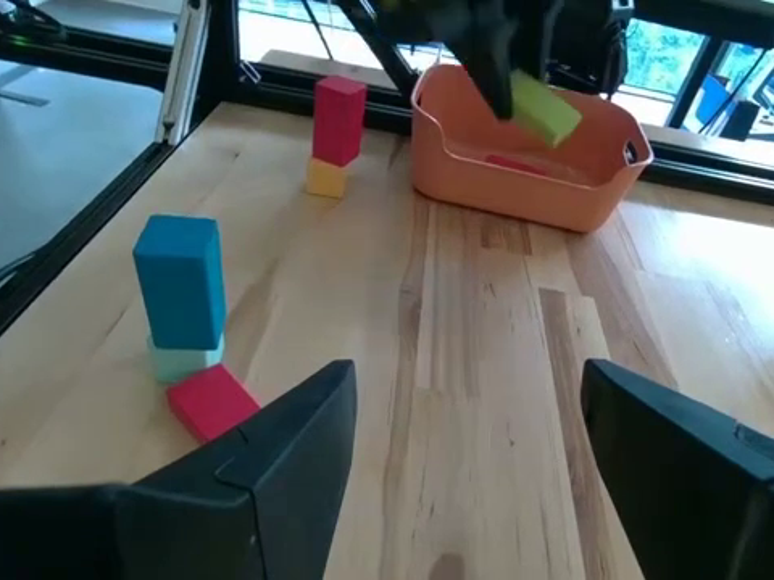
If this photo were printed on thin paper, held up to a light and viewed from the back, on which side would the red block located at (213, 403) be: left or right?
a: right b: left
a
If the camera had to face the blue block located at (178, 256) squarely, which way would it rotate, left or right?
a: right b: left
b
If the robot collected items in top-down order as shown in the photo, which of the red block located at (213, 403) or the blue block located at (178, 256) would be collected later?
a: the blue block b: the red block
b
